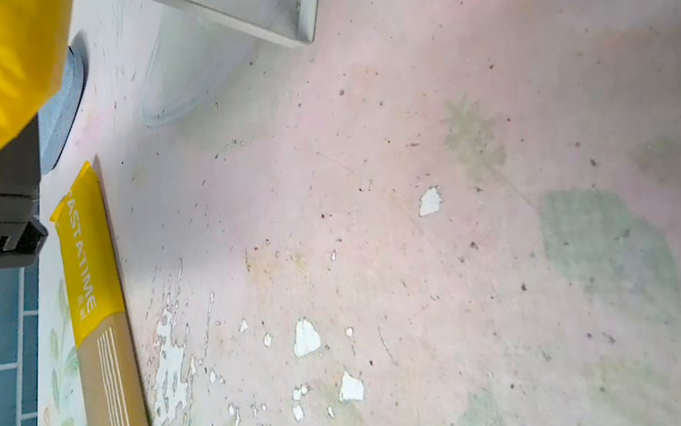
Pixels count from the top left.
distance the spot at (565, 179) and the spot at (605, 227)
Options: 0.020 meters | 0.086 meters | 0.041 meters | 0.180 meters
=> 0.020 meters
How far is the spot at (605, 227) from me, looking through this camera?
Options: 0.202 meters | 0.130 meters
=> 0.202 meters
Is distance camera to the spot at (40, 69) smaller than 0.06 meters?
Options: No | Yes
=> No
I need to know which is nearer the camera, the spot at (77, 144) or the spot at (565, 179).
Options: the spot at (77, 144) | the spot at (565, 179)
=> the spot at (565, 179)
How far does the spot at (423, 319) lie from the point of view of this shot?
Options: 0.130 meters | 0.037 meters | 0.246 meters | 0.069 meters
=> 0.246 meters
Range to the spot at (455, 250)?
Options: 0.237 meters | 0.449 meters | 0.852 meters
=> 0.237 meters
What's the straight distance from the spot at (77, 144) over to the spot at (575, 250)?
Options: 0.497 meters | 0.876 meters
=> 0.497 meters
